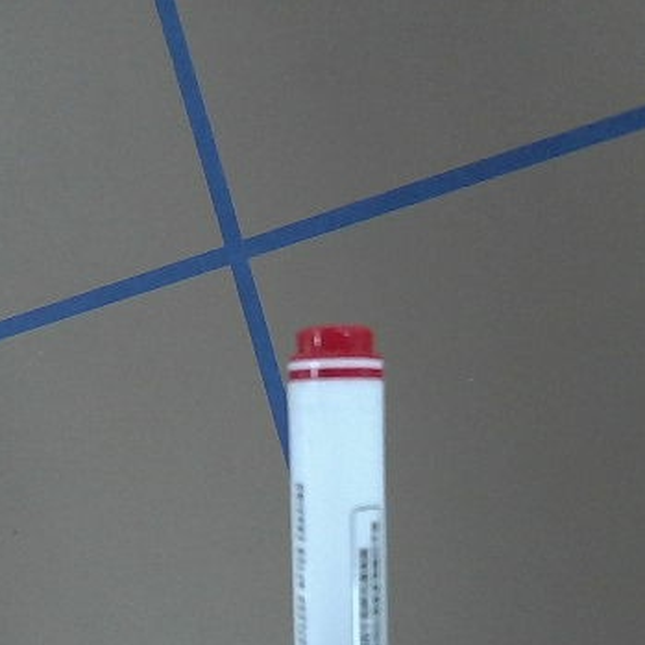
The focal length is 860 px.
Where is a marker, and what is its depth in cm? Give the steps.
Pixel: (337, 370)
Opposite edges: (295, 605), (385, 603)
Span in pixels = √((385 - 295)² + (605 - 603)²) = 90 px
True span ≈ 1.3 cm
Depth = focal length × true span / span in pixels = 860 × 1.3 / 90 = 12.4 cm
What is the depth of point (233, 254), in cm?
44.6
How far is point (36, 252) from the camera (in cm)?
46.8
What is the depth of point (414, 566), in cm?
44.8
